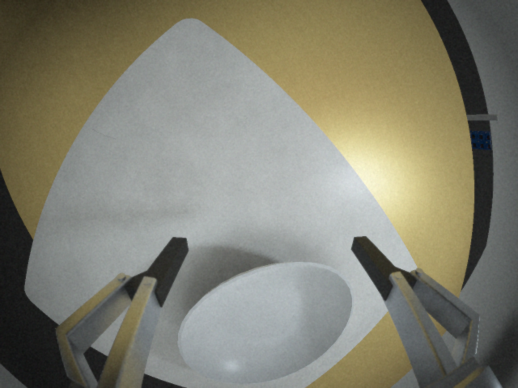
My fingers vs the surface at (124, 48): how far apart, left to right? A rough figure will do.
13 centimetres to the left

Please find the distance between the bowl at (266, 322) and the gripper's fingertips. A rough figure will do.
Approximately 15 centimetres

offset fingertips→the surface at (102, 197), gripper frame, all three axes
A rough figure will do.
15 centimetres to the left, 2 centimetres up, 3 centimetres forward

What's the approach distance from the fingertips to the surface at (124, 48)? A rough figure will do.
Approximately 6 centimetres

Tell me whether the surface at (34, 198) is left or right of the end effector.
Left

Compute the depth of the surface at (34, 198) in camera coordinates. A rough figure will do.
Approximately 12 centimetres

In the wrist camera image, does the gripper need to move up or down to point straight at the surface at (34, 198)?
Up

